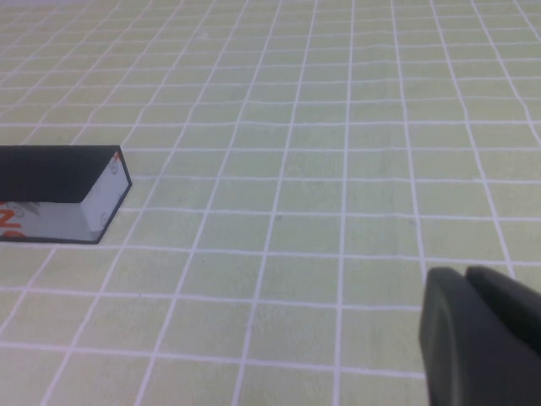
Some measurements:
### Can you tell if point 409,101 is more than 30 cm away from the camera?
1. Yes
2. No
1

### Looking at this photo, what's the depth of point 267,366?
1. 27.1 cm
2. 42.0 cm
1

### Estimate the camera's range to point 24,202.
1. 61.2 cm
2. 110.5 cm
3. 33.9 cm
3

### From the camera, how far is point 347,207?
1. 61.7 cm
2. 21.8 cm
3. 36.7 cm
3

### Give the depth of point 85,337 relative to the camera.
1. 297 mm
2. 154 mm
1

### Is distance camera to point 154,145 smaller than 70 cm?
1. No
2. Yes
2

